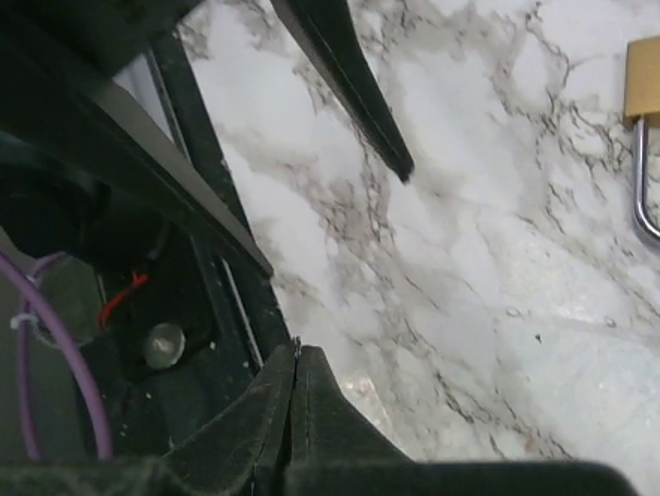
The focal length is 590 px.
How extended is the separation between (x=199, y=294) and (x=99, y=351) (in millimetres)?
84

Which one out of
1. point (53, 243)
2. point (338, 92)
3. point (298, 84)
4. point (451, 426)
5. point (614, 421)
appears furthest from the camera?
point (298, 84)

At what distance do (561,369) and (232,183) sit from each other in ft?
0.793

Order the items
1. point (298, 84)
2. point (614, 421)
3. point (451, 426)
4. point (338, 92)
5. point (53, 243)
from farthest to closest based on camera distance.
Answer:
point (298, 84), point (53, 243), point (451, 426), point (614, 421), point (338, 92)

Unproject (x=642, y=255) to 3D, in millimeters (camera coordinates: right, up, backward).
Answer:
(149, -4, -279)

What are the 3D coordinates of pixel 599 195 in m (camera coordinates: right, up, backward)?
(0.136, 0.026, -0.299)

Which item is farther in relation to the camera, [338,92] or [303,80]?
[303,80]

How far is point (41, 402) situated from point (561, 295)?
337 mm

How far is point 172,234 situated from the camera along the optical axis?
0.396 metres

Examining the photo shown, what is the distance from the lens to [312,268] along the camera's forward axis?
0.350 m

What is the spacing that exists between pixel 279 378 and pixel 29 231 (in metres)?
0.258

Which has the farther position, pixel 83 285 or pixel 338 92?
pixel 83 285

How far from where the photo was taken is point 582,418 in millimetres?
260

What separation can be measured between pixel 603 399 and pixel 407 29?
0.855ft

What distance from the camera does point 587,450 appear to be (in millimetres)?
255

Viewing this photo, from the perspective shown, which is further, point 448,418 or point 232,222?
point 448,418

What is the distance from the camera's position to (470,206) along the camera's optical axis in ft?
1.068

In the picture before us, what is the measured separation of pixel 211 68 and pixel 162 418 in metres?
0.265

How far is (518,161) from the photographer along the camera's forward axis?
325mm

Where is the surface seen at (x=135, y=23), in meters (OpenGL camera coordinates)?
(-0.039, 0.045, -0.119)

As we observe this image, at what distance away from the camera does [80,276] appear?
42.4cm

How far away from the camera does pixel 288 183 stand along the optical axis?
0.383 metres

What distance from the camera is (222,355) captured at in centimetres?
35.2
